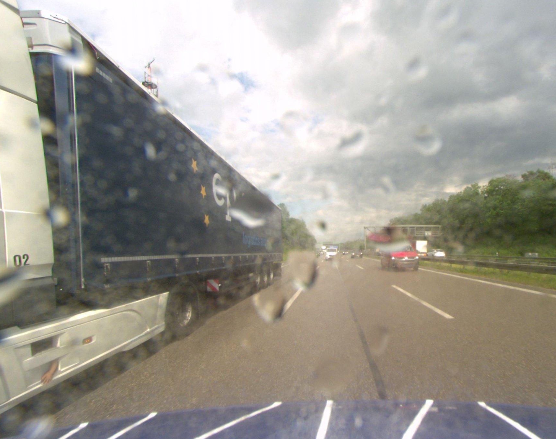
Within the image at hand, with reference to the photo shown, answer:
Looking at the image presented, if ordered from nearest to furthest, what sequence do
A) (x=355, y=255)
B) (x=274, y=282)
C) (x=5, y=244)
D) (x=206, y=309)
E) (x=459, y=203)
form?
(x=5, y=244)
(x=206, y=309)
(x=274, y=282)
(x=355, y=255)
(x=459, y=203)

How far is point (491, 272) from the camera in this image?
1348cm

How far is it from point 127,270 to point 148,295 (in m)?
1.20

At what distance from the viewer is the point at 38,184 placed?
128 inches

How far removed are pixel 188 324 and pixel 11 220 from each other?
350 centimetres

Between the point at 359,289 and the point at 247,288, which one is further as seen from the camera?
the point at 359,289

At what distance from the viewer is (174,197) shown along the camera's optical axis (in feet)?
18.5

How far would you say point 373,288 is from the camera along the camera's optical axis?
11442mm

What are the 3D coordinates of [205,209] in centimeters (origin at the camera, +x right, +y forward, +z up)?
(-150, 699, 17)

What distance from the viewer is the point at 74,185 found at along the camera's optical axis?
3625 millimetres

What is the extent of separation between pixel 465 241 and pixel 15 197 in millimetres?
86301

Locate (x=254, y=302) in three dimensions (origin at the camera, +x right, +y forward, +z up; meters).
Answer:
(-0.68, 9.63, -2.74)

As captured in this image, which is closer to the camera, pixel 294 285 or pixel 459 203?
pixel 294 285

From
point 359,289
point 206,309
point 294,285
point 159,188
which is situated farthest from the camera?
point 294,285

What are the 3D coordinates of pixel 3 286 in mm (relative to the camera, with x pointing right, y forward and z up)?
(-2226, 2859, -583)

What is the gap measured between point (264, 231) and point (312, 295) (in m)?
3.41

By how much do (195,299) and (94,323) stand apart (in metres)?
3.63

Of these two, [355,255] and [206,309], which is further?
[355,255]

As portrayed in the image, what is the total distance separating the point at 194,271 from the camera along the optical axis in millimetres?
5975

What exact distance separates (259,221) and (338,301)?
4561 mm

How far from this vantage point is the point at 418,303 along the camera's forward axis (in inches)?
305

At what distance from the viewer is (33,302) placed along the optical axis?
3.05 meters

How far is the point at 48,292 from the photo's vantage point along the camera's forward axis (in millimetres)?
3224
